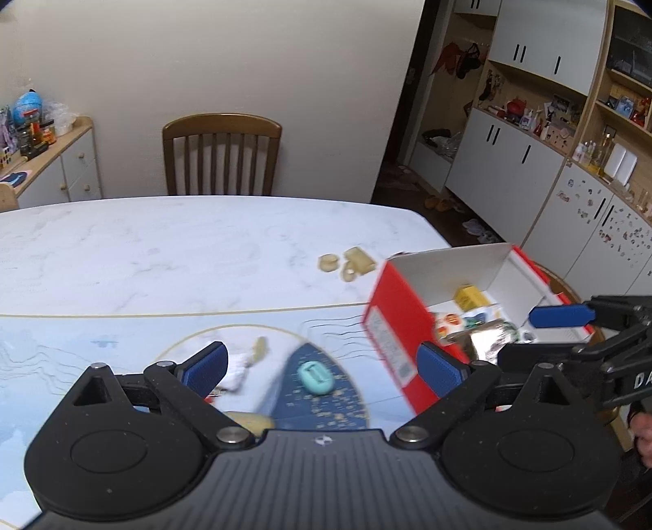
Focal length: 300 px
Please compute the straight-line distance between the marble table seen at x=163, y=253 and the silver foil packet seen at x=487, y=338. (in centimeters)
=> 46.3 cm
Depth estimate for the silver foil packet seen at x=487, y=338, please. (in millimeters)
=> 306 mm
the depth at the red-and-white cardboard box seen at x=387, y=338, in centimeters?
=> 34.8 cm
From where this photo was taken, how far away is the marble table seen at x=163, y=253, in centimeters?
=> 42.8 cm
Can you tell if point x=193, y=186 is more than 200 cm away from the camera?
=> no
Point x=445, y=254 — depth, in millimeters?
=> 378 mm
